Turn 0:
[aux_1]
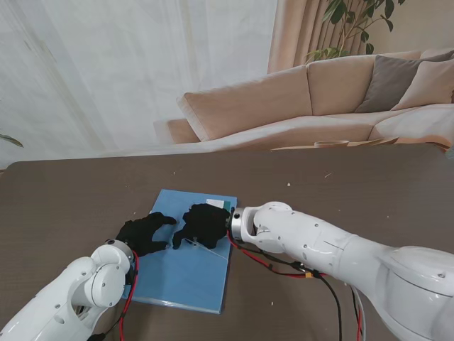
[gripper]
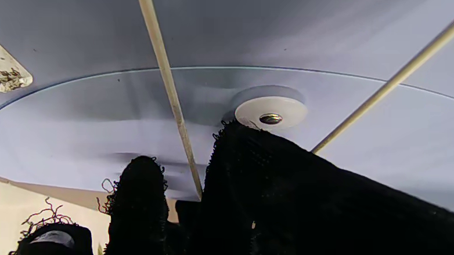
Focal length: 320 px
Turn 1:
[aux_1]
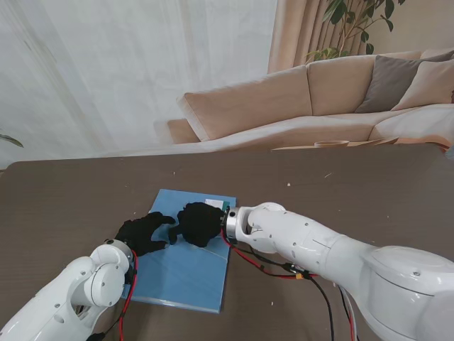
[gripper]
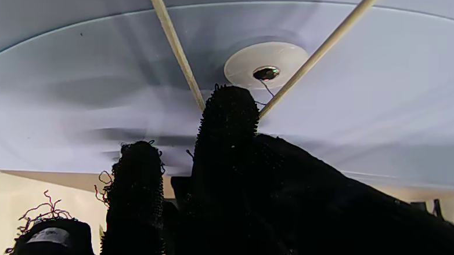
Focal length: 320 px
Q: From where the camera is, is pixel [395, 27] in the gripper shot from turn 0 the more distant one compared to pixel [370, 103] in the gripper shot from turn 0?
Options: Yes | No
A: No
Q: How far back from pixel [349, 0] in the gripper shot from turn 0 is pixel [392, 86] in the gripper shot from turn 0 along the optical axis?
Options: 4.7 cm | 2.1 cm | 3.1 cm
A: 3.1 cm
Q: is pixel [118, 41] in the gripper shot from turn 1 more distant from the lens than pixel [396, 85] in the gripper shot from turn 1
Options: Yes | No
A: No
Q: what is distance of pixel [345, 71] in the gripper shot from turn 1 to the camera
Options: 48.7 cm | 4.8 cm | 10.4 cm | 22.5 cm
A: 10.4 cm
